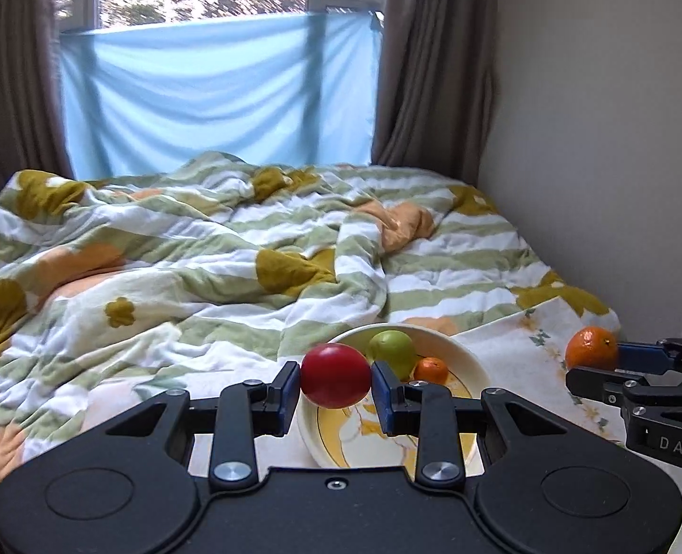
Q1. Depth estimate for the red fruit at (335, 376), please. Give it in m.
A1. It's about 0.129 meters away.

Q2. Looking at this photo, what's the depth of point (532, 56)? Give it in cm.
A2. 87.9 centimeters or so.

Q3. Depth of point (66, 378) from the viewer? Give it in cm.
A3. Approximately 48.2 centimeters.

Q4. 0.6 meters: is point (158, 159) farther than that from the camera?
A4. yes

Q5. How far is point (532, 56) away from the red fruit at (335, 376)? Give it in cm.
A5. Roughly 125.4 centimeters in a straight line.

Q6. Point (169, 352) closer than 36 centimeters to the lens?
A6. no

